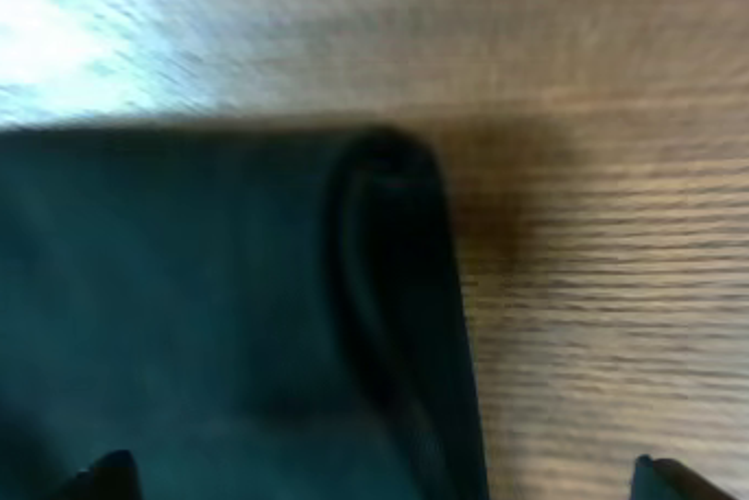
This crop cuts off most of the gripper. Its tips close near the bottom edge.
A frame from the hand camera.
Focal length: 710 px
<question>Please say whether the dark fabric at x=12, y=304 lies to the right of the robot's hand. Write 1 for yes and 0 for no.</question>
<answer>0</answer>
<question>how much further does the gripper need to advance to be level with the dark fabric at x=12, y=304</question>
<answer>6.2 cm</answer>
